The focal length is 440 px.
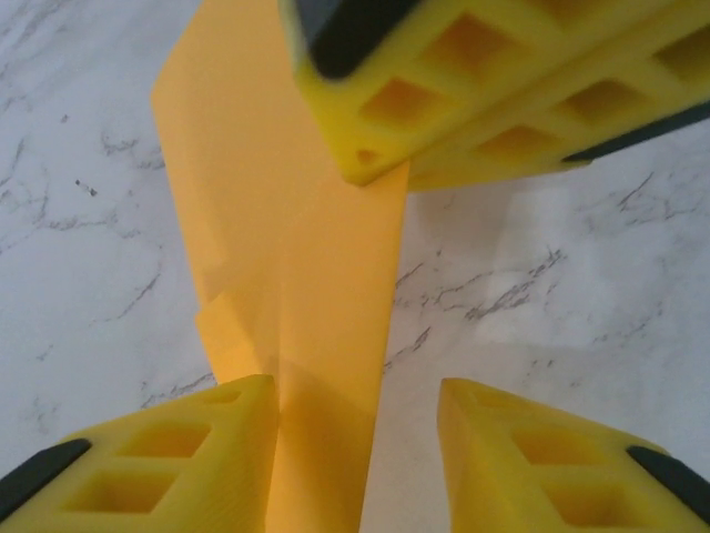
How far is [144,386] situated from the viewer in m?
0.128

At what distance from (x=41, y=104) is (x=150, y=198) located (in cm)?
8.4

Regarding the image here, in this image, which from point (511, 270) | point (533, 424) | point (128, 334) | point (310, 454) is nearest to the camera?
point (533, 424)

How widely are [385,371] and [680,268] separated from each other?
7.6cm

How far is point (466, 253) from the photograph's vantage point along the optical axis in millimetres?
118

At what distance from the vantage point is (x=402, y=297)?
11.8 centimetres

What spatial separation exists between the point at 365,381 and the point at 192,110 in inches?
4.11

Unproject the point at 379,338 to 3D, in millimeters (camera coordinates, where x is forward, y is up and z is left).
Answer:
(78, -13, -5)

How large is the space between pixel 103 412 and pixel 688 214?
169 millimetres

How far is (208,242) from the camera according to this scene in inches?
5.09

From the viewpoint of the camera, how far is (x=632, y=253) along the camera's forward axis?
0.352 feet

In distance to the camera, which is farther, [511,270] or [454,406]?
[511,270]

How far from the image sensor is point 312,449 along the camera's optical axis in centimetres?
9.1

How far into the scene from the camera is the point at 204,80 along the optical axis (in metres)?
0.134

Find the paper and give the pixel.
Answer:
(300, 267)

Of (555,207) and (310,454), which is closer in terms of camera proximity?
(310,454)

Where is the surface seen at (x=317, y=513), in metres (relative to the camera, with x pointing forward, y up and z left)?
(0.092, -0.053, 0.008)

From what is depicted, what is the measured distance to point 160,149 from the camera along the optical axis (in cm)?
15.8
